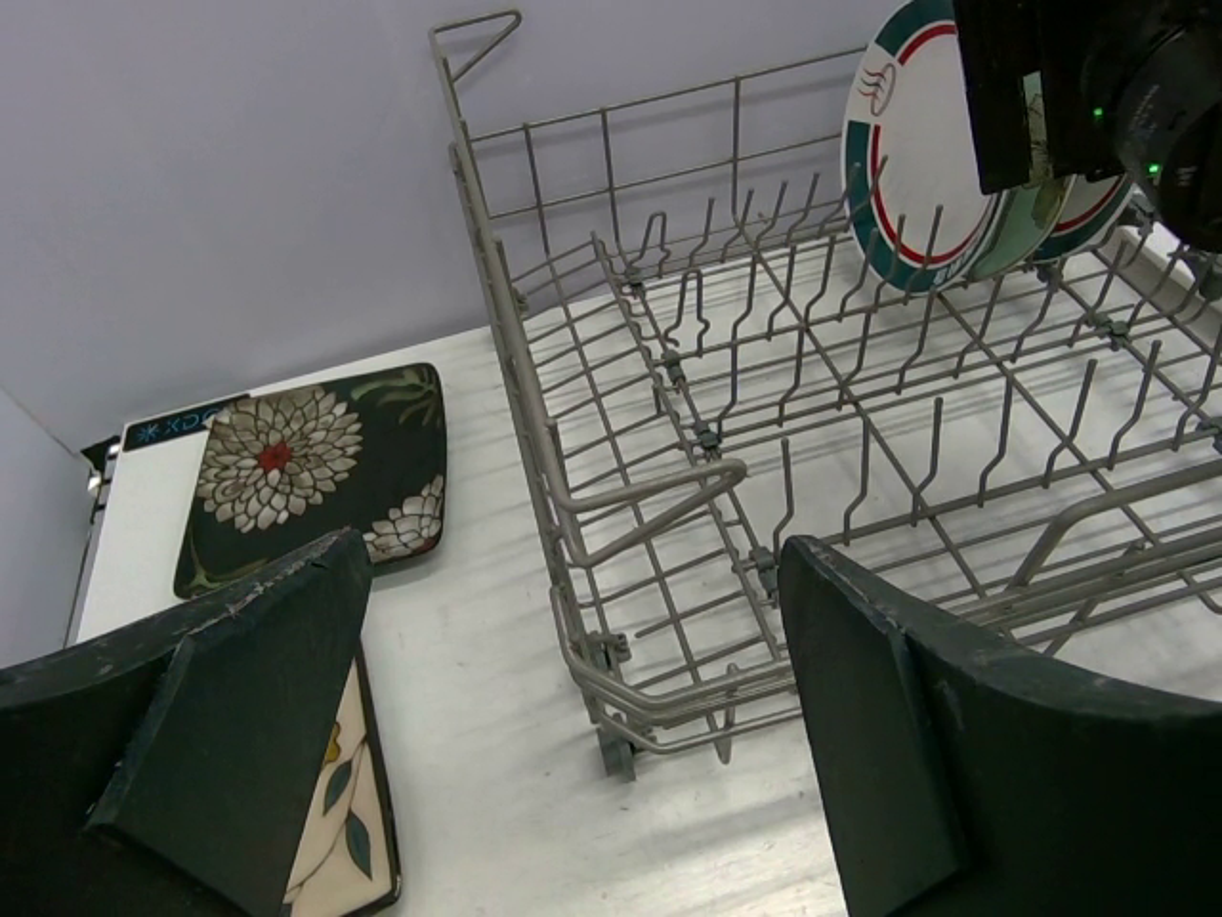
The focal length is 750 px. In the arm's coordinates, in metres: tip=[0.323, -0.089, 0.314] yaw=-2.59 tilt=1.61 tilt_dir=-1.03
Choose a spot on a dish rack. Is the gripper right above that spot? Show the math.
Dish rack: at (1003, 440)
Spot straight below the gripper: (652, 900)
Error right in the picture ≈ 0.249 m
Error up in the picture ≈ 0.259 m
Picture right, in the arm's axes = (cos(yaw), sin(yaw)) = (cos(-2.59), sin(-2.59)) = (-0.852, -0.524)
Picture up, in the arm's axes = (-sin(yaw), cos(yaw)) = (0.524, -0.852)
Move = error right × picture right + error up × picture up = 0.249 × (-0.852, -0.524) + 0.259 × (0.524, -0.852) = (-0.076, -0.351) m
New position = tip + move = (0.323, -0.089) + (-0.076, -0.351) = (0.247, -0.440) m
Distance to move = √((-0.076)² + (-0.351)²) = 0.359 m
Lined up (within 0.02 m)? 0.359 ≥ 0.02, so no
